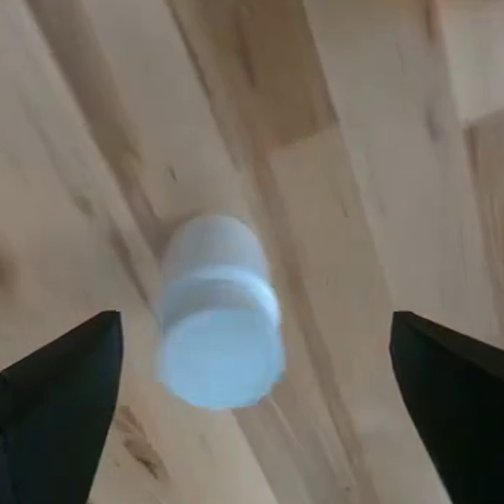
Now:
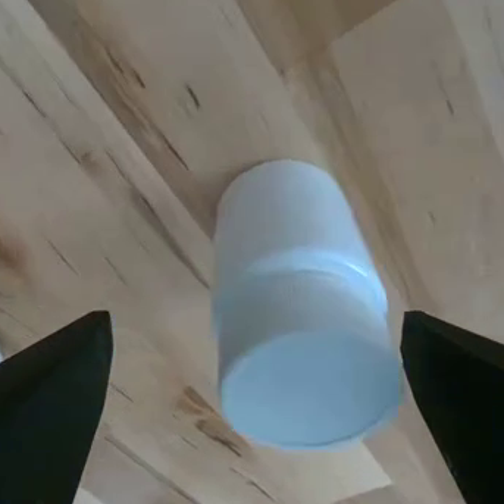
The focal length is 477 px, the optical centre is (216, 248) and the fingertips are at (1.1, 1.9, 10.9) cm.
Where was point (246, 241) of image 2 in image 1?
[188, 257]
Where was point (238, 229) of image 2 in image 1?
[184, 251]
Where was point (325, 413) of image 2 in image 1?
[231, 376]
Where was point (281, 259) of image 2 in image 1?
[212, 270]
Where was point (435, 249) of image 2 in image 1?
[329, 306]
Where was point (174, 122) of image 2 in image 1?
[153, 185]
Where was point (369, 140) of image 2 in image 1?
[289, 219]
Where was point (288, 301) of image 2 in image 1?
[214, 296]
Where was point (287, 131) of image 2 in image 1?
[230, 199]
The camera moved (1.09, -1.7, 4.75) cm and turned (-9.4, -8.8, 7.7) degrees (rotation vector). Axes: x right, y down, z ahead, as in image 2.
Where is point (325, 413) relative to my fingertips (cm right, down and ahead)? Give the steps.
Match in image 1: (231, 376)
Lens distortion: small
With the camera's turn undone = (231, 376) rotated by (9.4, 8.8, -7.7) degrees = (315, 289)
Parallax in y = 289 - 413 = -124 px
Pixels from centre = 289 - 248 = 41 px
Depth = (focal length * move down - pixels from centre * move ahead) / parallax = (477 * (-1.7) - 41 * 4.75) / (-124) = (-810.9 - 194.75) / (-124) = -1005.65 / (-124) = 8.1 cm
Right of the camera = (x - centre x) * depth / focal length = (325 - 216) * 8.1 / 477 = 1.9 cm
Down from the camera = (y - centre y) * depth / focal length = (413 - 248) * 8.1 / 477 = 2.8 cm
From the fingertips = (right, down, depth) - fingertips = (1.9, 2.8, 8.1) - (1.1, 1.9, 10.9) = (0.8, 0.9, -2.8) cm
Would the fingertips close on that exact spot? maybe
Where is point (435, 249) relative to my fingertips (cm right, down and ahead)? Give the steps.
Match in image 1: (329, 306)
Lens distortion: small
With the camera's turn undone = (329, 306) rotated by (9.4, 8.8, -7.7) degrees = (411, 207)
Parallax in y = 207 - 249 = -42 px
Pixels from centre = 207 - 248 = -41 px
Depth = (focal length * move down - pixels from centre * move ahead) / parallax = (477 * (-1.7) - (-41) * 4.75) / (-42) = (-810.9 - (-194.75)) / (-42) = -616.15 / (-42) = 14.7 cm
Right of the camera = (x - centre x) * depth / focal length = (435 - 216) * 14.7 / 477 = 6.7 cm
Down from the camera = (y - centre y) * depth / focal length = (249 - 248) * 14.7 / 477 = 0.0 cm
From the fingertips = (right, down, depth) - fingertips = (6.7, 0.0, 14.7) - (1.1, 1.9, 10.9) = (5.6, -1.9, 3.8) cm
Would the fingertips close on that exact spot? no
